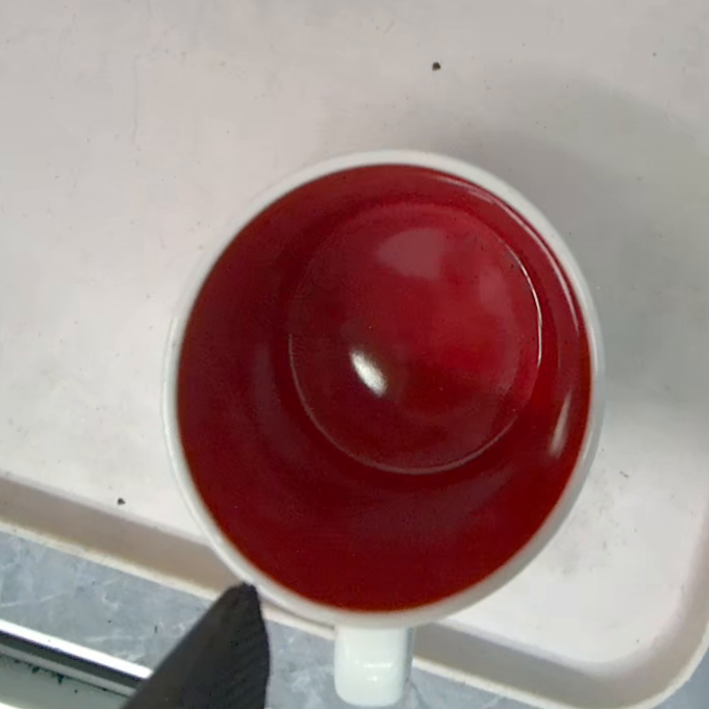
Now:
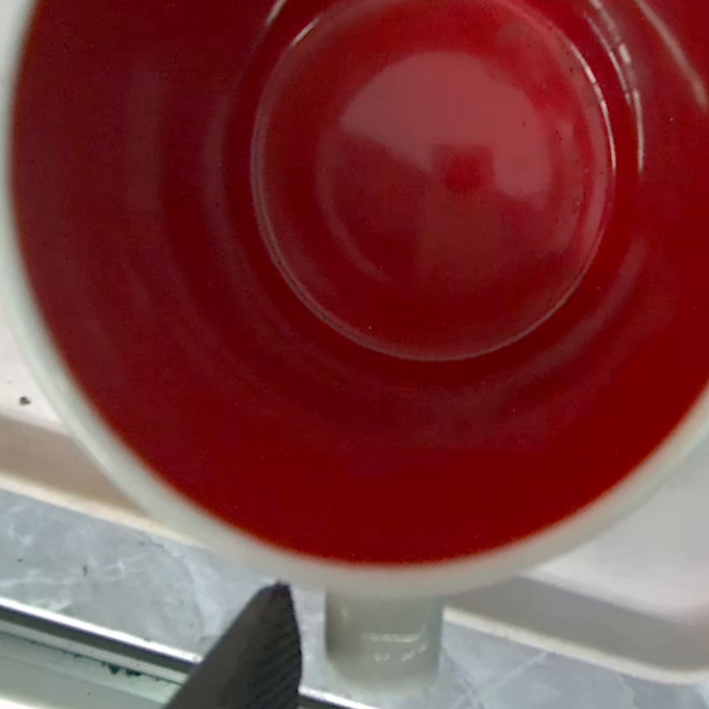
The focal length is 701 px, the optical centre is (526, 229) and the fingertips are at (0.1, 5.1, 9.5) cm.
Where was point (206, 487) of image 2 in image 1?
[262, 557]
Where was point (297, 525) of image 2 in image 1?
[316, 583]
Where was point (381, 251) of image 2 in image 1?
[376, 394]
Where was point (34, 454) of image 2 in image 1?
[129, 540]
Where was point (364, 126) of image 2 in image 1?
[368, 305]
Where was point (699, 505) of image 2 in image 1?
[612, 581]
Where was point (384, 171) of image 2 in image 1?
[380, 338]
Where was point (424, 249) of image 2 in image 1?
[404, 394]
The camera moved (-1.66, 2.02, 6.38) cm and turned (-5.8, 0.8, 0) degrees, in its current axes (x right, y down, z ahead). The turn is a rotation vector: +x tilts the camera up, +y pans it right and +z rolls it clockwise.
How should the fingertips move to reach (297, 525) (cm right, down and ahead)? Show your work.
Match in image 1: (316, 583)
Lens distortion: small, but non-square pixels can throw off triangulation
Depth ≈ 7.8 cm
Right of the camera ≈ -2.5 cm
Down from the camera ≈ 3.1 cm
From the fingertips = (right, down, depth) − fingertips = (-2.5, 3.1, 7.8) − (0.1, 5.1, 9.5) = (-2.6, -2.0, -1.7) cm
If I closed now, would that point be between the fingertips? no
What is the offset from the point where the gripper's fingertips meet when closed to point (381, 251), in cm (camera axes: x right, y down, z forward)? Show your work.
Match in image 1: (376, 394)
Lens distortion: small, but non-square pixels can throw off triangulation
Depth ≈ 14.5 cm
Right of the camera = (x − centre x) × depth ÷ focal length = (381 − 526) × 14.5 ÷ 701 = -3.0 cm
Down from the camera = (y − centre y) × depth ÷ focal length = (251 − 229) × 14.5 ÷ 701 = 0.5 cm
From the fingertips = (right, down, depth) − fingertips = (-3.0, 0.5, 14.5) − (0.1, 5.1, 9.5) = (-3.1, -4.6, 5.0) cm
If I closed now, would that point be between the fingertips? no
